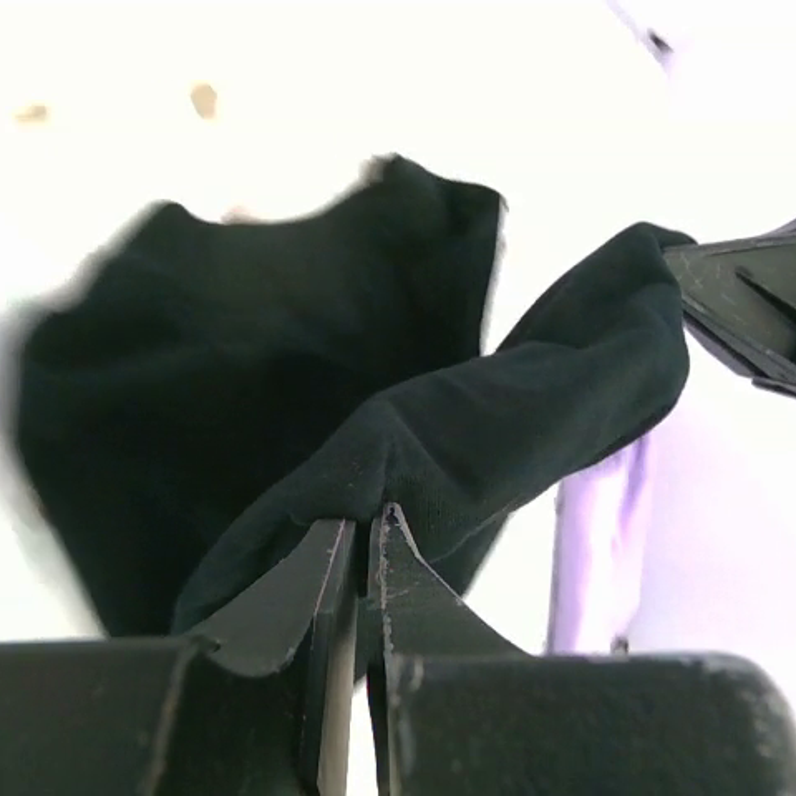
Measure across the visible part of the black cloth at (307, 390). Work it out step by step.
True size: about 21.8 cm
Edge pixels: (17, 432), (682, 338)
Apparent size = sqrt((682 - 17)^2 + (432 - 338)^2) = 672 px
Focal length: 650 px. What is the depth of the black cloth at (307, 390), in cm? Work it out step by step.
Depth = focal length * true size / apparent size = 650 * 21.8 / 672 = 21.1 cm
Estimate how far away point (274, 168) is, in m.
0.246
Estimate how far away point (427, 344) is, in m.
0.282
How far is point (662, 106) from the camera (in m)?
0.670
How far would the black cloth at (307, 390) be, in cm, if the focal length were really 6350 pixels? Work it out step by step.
Depth = focal length * true size / apparent size = 6350 * 21.8 / 672 = 206.0 cm
